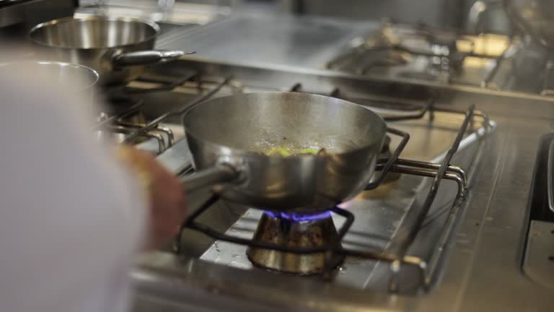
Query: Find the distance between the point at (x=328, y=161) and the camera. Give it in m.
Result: 0.906 metres
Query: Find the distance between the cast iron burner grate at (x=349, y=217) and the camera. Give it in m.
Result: 0.959 metres
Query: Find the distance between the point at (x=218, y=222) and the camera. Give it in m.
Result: 1.071 metres
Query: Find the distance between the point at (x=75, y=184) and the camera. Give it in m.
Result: 0.744 metres
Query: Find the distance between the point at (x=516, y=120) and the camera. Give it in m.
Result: 1.336 metres
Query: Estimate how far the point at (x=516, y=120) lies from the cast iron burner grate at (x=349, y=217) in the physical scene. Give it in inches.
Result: 18.2 inches
